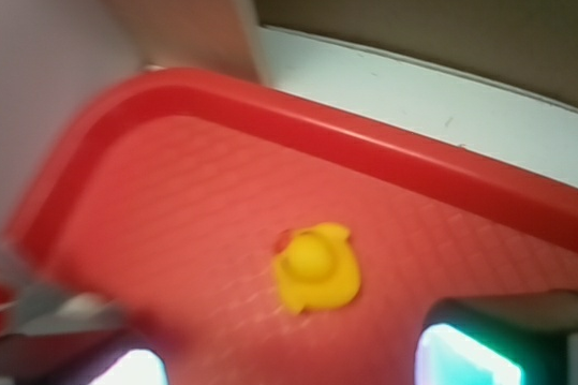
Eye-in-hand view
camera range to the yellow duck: 12.6cm
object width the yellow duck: 3.2cm
